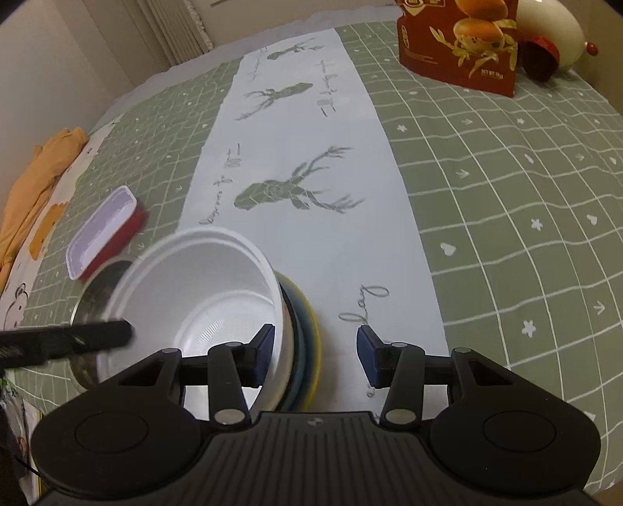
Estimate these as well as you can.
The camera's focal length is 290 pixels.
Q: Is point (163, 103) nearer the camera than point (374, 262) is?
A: no
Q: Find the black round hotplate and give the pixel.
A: not in frame
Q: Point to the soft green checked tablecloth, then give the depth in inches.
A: (506, 202), 10.2 in
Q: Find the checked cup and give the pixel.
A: no checked cup in view
